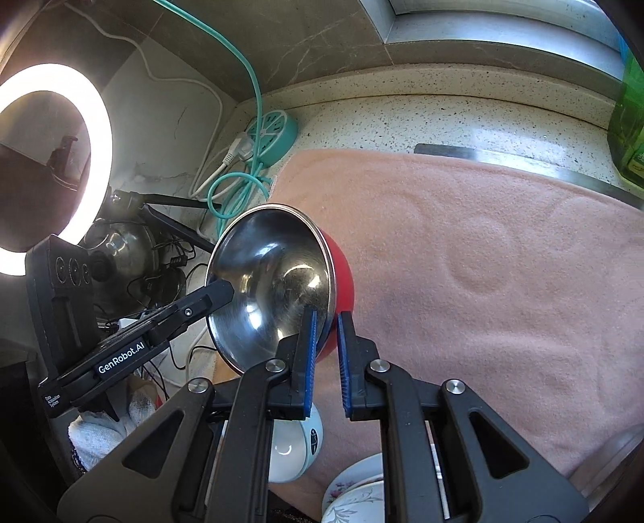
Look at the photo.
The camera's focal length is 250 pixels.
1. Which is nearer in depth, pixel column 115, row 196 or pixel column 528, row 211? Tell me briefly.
pixel column 528, row 211
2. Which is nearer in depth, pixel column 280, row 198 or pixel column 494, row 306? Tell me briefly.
pixel column 494, row 306
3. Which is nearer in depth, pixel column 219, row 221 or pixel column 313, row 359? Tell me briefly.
pixel column 313, row 359
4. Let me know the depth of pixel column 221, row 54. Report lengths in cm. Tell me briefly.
I'd say 30.2 cm.
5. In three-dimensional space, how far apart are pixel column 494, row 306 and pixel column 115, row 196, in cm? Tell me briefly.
Close to 45.2 cm.
